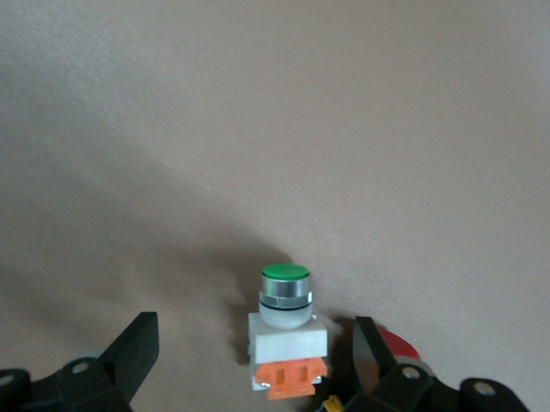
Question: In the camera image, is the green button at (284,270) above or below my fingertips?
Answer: Above.

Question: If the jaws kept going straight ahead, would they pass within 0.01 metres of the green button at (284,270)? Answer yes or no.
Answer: No.

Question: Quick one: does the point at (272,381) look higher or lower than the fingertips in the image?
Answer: Lower.

